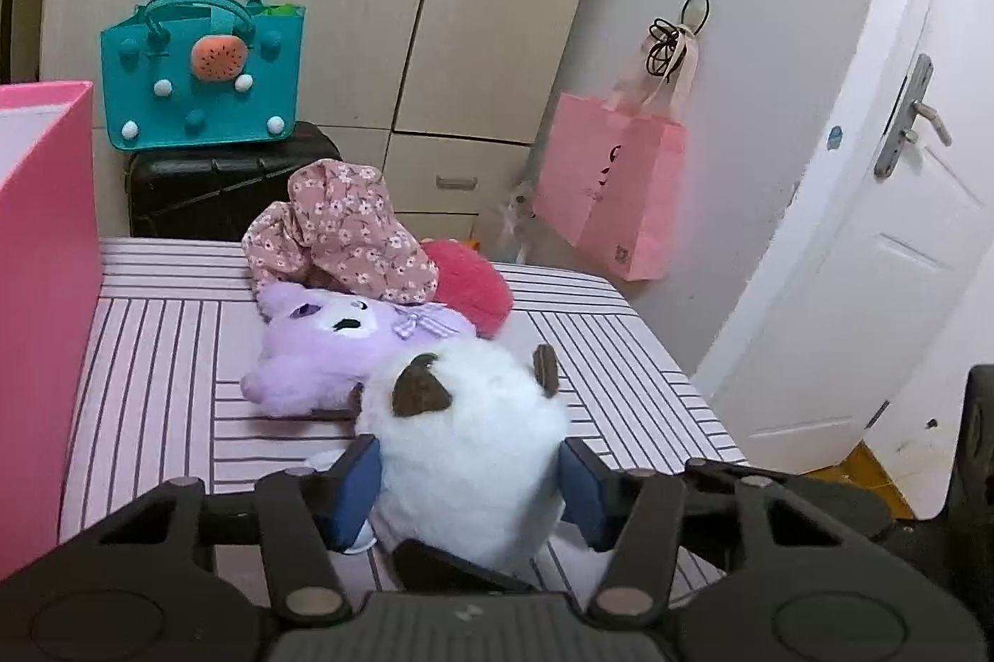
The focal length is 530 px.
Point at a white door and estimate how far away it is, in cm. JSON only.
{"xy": [886, 284], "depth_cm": 77.5}
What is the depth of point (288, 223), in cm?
23.9
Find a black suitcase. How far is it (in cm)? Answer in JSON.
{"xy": [211, 192], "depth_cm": 68.7}
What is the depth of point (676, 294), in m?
0.792
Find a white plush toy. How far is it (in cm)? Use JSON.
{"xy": [467, 448], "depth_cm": 14.1}
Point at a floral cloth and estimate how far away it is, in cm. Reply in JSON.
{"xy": [346, 228], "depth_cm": 22.4}
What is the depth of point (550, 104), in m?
1.095
